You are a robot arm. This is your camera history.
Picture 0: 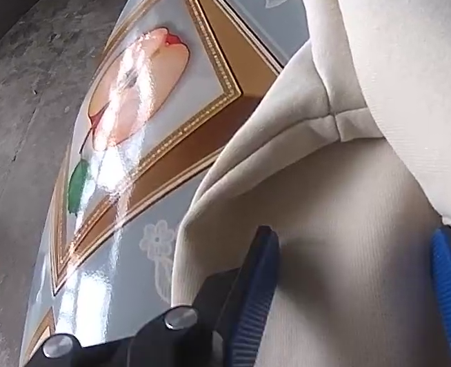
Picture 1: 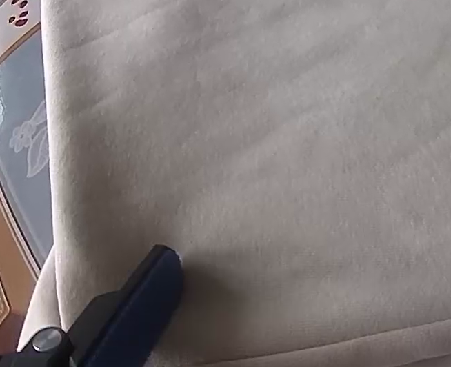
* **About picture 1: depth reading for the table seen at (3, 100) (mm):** 183
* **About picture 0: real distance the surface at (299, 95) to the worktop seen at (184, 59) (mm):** 72
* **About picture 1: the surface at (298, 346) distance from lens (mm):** 102
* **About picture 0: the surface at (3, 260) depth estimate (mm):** 773
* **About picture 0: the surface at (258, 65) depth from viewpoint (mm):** 173
